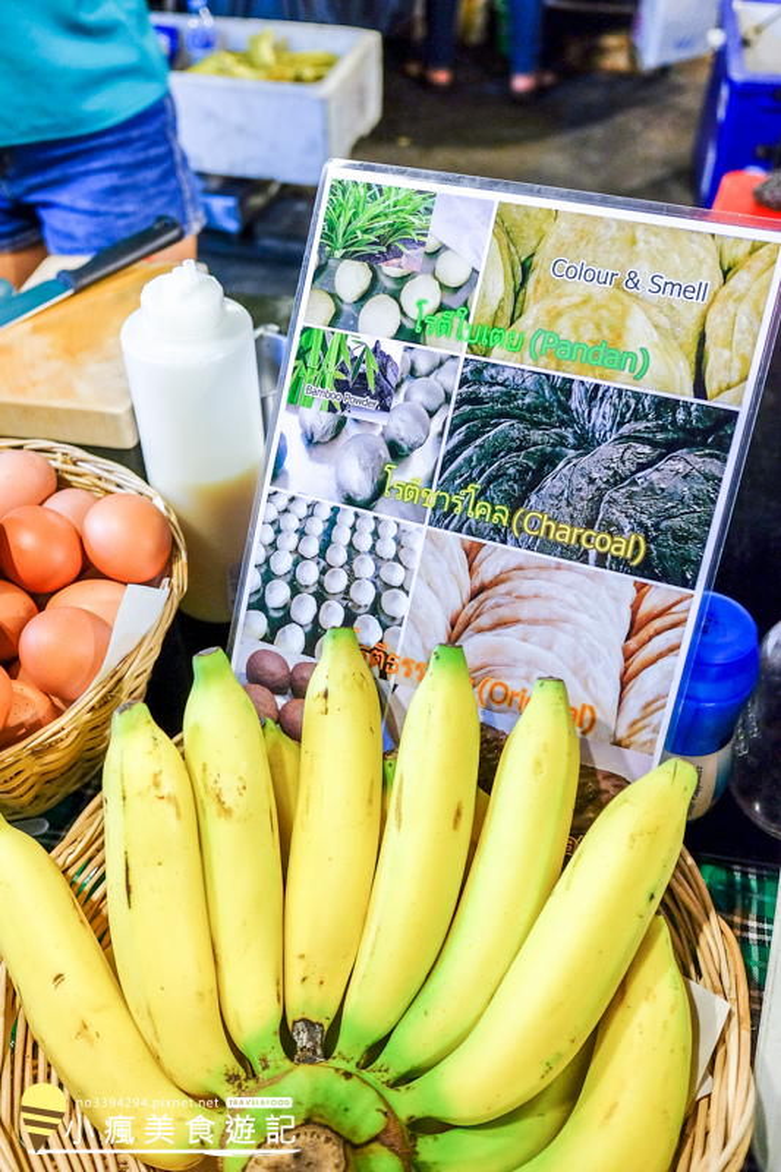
Prompt: the banana at column 239, row 856 or the plastic squeeze bottle at column 200, row 422 nearer to camera
Format: JSON
Response: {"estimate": "banana"}

Prompt: If I'm looking through this camera, how far away is the brown egg at column 65, row 651 in millimetres? Format: JSON
Response: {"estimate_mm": 534}

Prompt: Checking: how far is the blue bottle cap at column 715, row 679 from my camera right now in millimetres? Format: JSON
Response: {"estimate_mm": 507}

Prompt: At what distance from the camera does the spot at pixel column 305, row 380 appear in millimetres? Format: JSON
Response: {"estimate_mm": 532}

Prompt: Quick one: depth of the spot at pixel column 686, row 608 in millimetres? Format: JSON
Response: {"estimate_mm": 487}

Prompt: Using depth, how far is the brown egg at column 65, row 651 from the blue bottle cap at column 715, row 679 in millimetres? Format: JSON
Response: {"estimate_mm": 283}

Prompt: Please report the distance between the lens and the spot at pixel column 541, row 602. In millimetres, please. Format: JSON
Response: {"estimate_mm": 507}

Prompt: Report the depth value at the spot at pixel column 38, row 752. In millimetres, please. Format: JSON
Response: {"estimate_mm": 498}

